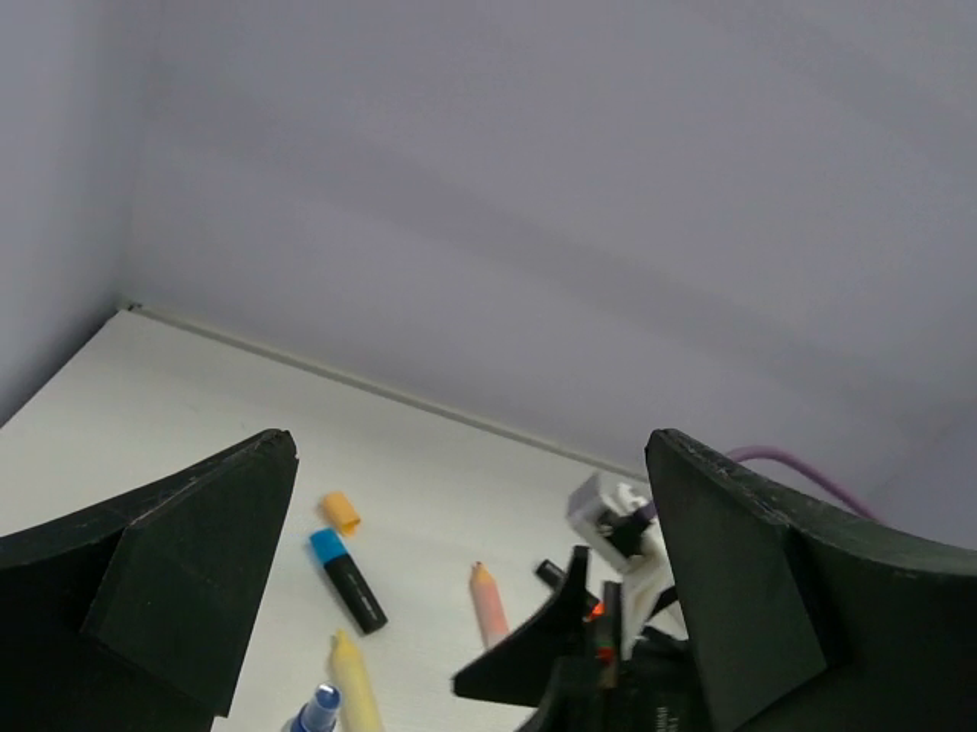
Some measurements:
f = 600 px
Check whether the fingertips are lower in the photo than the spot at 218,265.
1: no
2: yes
2
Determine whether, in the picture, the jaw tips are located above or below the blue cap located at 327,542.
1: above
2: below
1
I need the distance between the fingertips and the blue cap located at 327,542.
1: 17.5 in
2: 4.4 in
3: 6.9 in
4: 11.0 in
1
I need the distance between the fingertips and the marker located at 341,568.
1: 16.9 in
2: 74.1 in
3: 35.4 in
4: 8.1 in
1
